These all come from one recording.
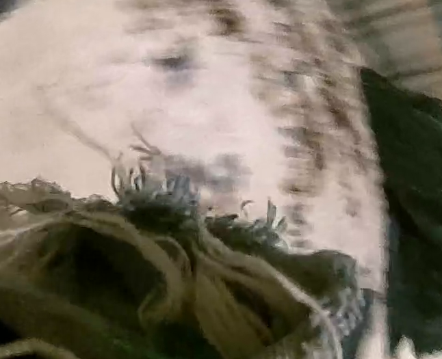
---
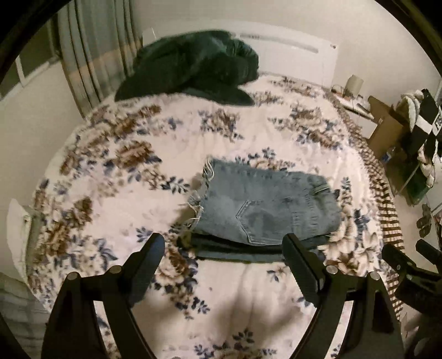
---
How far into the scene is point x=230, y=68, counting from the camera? roughly 720 mm
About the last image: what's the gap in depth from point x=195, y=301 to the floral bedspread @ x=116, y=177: roughly 180 mm
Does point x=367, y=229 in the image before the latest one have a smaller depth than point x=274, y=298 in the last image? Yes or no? no
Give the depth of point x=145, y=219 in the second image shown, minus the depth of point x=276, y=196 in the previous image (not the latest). -212 mm
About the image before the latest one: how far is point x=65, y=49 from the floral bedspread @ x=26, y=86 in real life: roughly 65 mm
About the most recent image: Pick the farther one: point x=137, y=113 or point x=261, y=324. point x=137, y=113
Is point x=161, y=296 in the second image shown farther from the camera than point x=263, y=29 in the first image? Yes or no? no
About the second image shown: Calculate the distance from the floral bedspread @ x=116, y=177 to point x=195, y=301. roughly 462 mm
